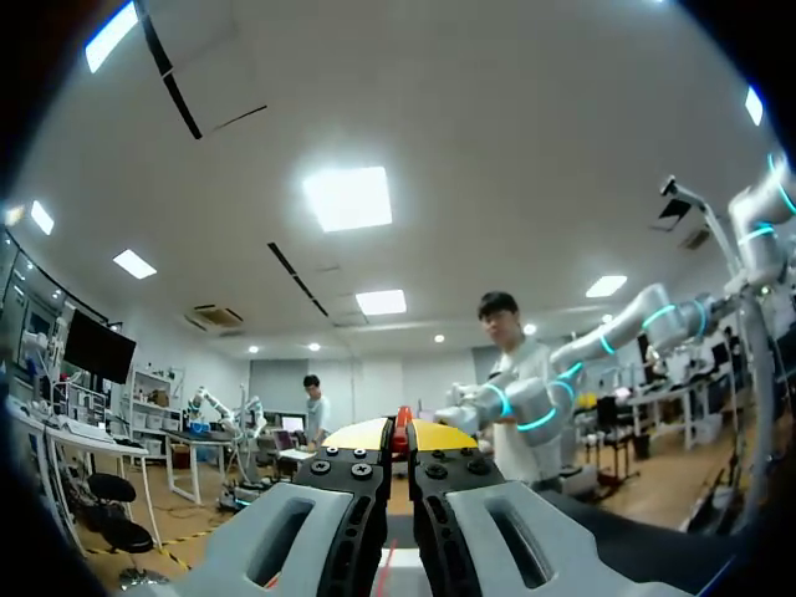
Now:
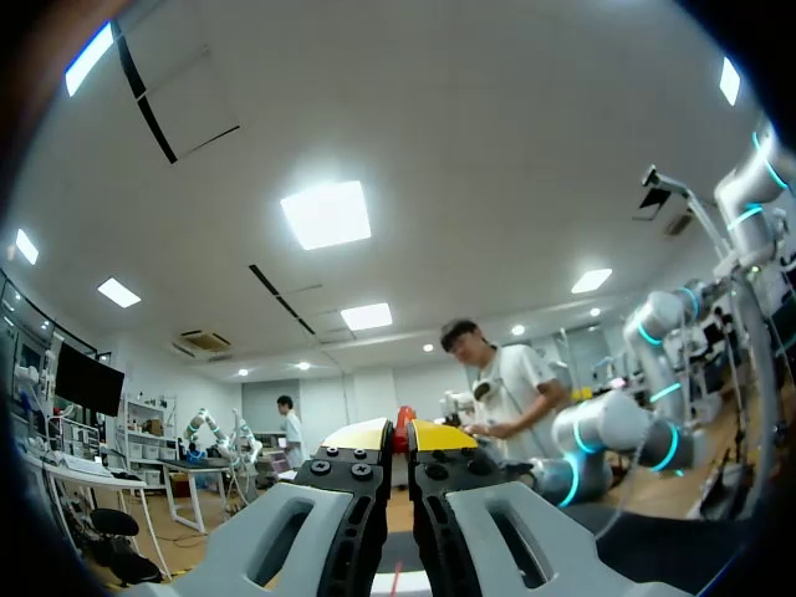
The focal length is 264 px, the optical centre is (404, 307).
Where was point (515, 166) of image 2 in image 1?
[538, 164]
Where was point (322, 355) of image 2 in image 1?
[334, 337]
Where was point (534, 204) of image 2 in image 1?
[554, 204]
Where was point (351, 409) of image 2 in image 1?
[357, 394]
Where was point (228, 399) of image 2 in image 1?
[236, 375]
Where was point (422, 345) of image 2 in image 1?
[433, 335]
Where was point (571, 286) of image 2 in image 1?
[585, 290]
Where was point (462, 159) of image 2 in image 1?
[486, 154]
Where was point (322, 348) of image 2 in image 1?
[335, 331]
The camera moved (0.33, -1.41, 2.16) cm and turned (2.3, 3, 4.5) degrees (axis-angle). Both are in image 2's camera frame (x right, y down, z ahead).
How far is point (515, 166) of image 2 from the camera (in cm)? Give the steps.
Match in image 1: (538, 164)
Lens distortion: too large to triangulate
Depth: about 163.1 cm
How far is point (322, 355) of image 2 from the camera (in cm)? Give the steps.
Match in image 1: (334, 337)
Lens distortion: small
Without the rotation = (334, 337) rotated by (-2.3, -3, -4.5) degrees = (322, 354)
Parallax in y = 354 - 355 = -1 px, too small to triangulate
Depth: about 420.8 cm
